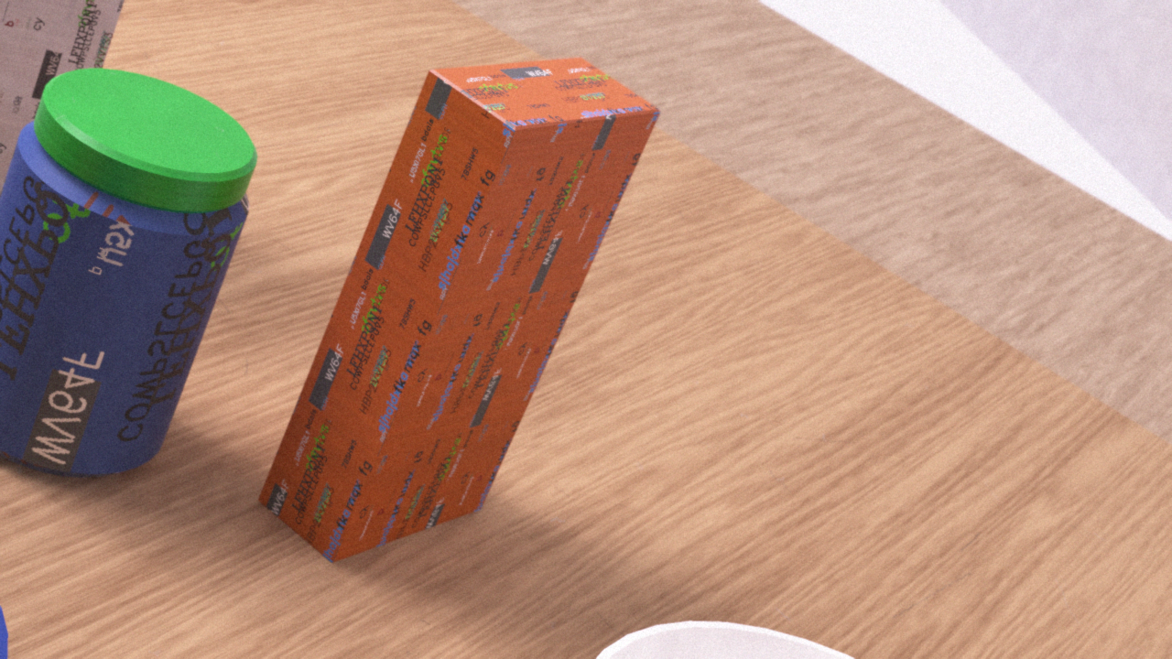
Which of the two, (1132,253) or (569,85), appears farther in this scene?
(1132,253)

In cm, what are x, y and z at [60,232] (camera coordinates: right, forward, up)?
(-16.5, 67.9, 3.0)

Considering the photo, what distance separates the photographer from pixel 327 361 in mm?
729

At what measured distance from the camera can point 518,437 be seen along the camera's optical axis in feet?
2.86

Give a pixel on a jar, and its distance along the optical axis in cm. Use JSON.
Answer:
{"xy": [112, 265], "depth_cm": 68.2}

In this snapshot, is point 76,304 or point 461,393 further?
point 461,393

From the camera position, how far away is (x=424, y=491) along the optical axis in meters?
0.77

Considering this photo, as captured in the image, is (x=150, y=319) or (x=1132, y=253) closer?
(x=150, y=319)

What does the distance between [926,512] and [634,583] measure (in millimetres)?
201

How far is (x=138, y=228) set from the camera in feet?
2.22

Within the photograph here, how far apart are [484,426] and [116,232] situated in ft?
0.53

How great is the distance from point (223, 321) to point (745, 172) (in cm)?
329.6

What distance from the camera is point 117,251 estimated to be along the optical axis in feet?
2.23

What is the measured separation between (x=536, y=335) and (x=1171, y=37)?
457.4 centimetres

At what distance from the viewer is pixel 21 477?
715mm

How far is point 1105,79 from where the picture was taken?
5.25 meters

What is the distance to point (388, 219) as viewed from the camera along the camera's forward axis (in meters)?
0.70

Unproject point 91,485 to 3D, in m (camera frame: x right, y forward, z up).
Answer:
(-0.166, 0.727, -0.052)
